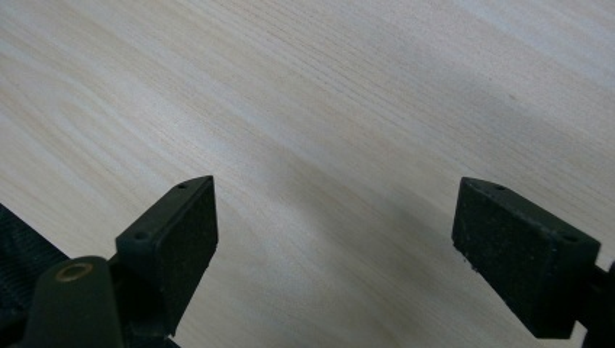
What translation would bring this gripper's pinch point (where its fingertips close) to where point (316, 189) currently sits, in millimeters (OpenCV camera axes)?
(-5, 0, 20)

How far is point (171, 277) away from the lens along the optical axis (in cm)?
7.0

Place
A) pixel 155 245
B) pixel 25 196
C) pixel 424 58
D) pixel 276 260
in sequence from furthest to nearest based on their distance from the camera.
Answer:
pixel 25 196
pixel 276 260
pixel 424 58
pixel 155 245

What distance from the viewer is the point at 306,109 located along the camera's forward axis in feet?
0.428

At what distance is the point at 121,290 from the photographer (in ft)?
0.209

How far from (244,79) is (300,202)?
58 mm

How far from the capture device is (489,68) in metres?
0.116

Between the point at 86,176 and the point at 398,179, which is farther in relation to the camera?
the point at 86,176

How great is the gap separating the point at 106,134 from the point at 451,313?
0.576 feet

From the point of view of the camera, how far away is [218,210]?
143 mm

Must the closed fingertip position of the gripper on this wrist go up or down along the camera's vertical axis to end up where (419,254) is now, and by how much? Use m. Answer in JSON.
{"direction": "down", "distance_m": 0.026}

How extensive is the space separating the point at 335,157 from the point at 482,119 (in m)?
0.057

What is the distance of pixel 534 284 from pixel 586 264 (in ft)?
0.033

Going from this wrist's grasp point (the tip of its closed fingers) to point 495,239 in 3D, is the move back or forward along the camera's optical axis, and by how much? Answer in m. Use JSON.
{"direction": "back", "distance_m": 0.035}

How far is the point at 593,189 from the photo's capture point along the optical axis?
0.113m

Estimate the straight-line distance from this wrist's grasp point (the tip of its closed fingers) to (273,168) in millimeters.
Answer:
34

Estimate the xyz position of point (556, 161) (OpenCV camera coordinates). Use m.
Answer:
(0.091, -0.004, 0.114)

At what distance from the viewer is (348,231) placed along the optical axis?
5.18 inches

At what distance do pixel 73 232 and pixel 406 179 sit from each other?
165 mm

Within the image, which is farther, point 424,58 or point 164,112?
point 164,112

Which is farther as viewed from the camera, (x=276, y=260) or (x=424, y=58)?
(x=276, y=260)

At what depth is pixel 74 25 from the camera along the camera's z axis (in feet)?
0.489

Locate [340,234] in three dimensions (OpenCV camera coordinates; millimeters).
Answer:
(14, 25, 132)

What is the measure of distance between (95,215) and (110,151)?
0.034 meters

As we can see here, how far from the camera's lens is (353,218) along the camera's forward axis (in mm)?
131

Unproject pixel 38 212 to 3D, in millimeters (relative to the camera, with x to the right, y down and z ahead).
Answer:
(-139, 20, 162)

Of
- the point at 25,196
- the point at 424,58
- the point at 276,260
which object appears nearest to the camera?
the point at 424,58
